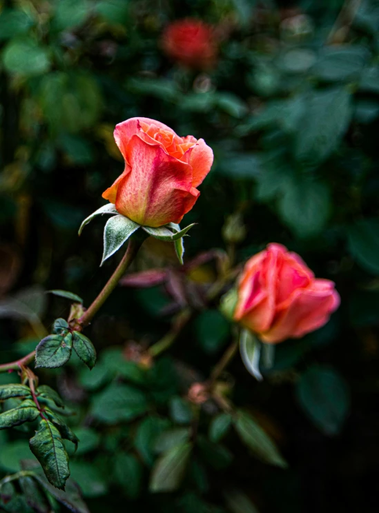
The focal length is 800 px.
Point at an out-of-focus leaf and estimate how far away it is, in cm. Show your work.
Position in the image: (322, 125)
Endpoints: (305, 161), (340, 87)
Span in the image = √((340 - 305)² + (161 - 87)²) = 82 px
True span ≈ 5.8 cm
Depth = focal length × true span / span in the image = 800 × 5.8 / 82 = 56.6 cm
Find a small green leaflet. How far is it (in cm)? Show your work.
Position in the image: (51, 454)
Endpoints: (41, 420), (62, 489)
Span in the image = √((62 - 41)² + (489 - 420)²) = 72 px
True span ≈ 3.0 cm
Depth = focal length × true span / span in the image = 800 × 3.0 / 72 = 33.3 cm
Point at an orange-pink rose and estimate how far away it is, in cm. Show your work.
Position in the image: (158, 172)
Endpoints: (151, 226), (162, 123)
Span in the image = √((162 - 151)² + (226 - 123)²) = 104 px
True span ≈ 4.6 cm
Depth = focal length × true span / span in the image = 800 × 4.6 / 104 = 35.4 cm
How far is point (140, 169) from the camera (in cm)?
35.5
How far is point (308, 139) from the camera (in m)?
0.57
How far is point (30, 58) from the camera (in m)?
0.55
